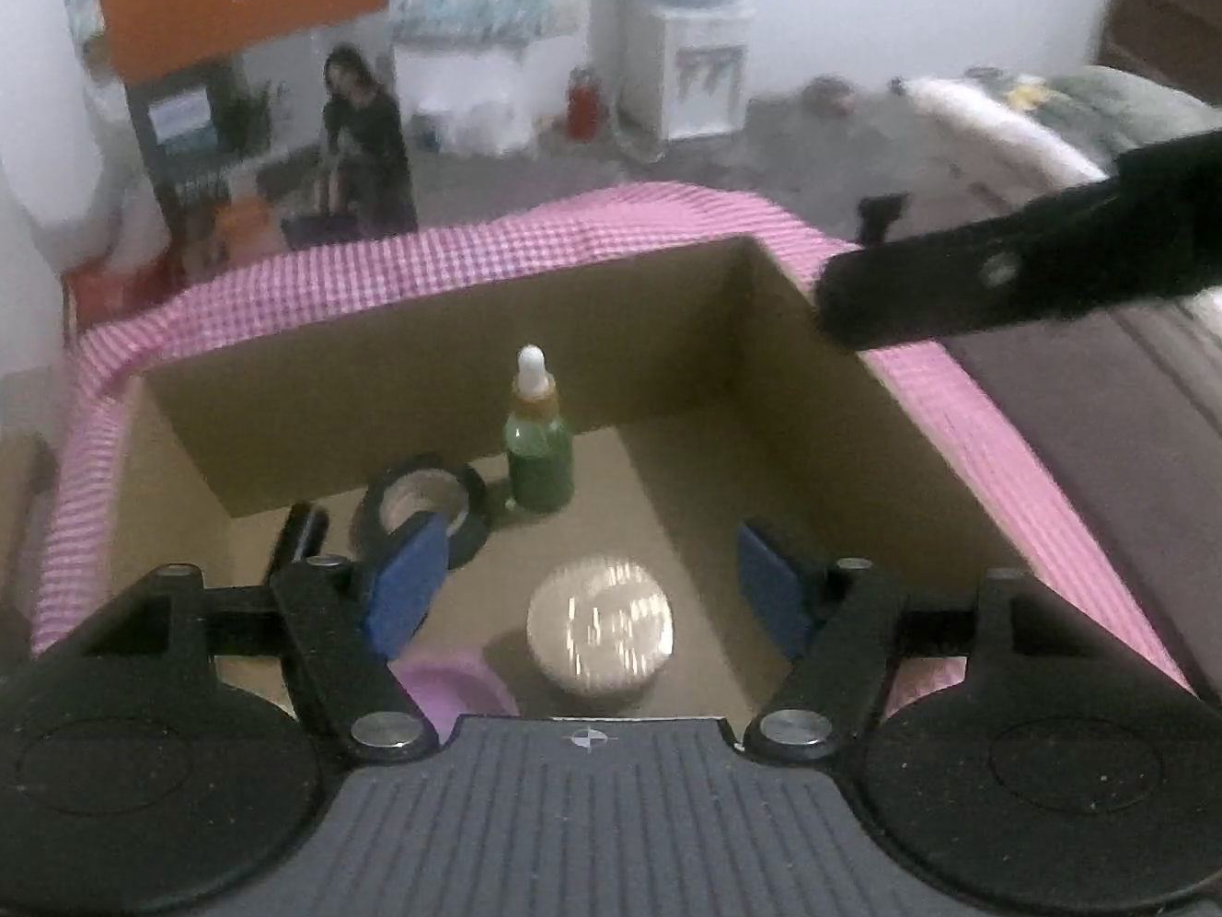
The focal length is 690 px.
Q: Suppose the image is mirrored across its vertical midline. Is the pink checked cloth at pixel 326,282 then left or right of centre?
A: Right
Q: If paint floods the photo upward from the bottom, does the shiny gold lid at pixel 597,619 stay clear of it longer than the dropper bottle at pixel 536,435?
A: No
